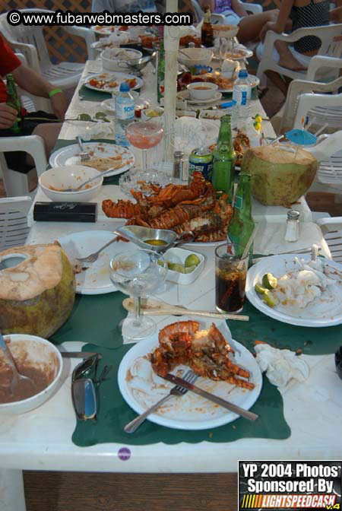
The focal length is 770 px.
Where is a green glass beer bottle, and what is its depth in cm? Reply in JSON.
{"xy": [242, 216], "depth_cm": 173.8}
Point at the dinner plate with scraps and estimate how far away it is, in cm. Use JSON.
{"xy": [191, 403], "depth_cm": 133.5}
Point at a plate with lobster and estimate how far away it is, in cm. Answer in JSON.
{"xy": [203, 360], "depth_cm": 138.5}
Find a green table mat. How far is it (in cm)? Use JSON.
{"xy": [169, 436], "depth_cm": 129.4}
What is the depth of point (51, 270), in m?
1.45
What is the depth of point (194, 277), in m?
1.65
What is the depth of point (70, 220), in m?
1.89
